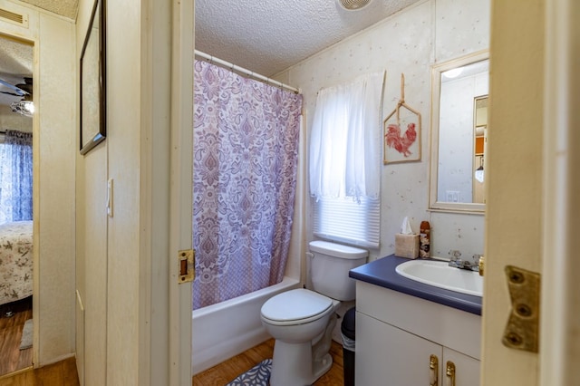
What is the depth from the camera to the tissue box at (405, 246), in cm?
152.6
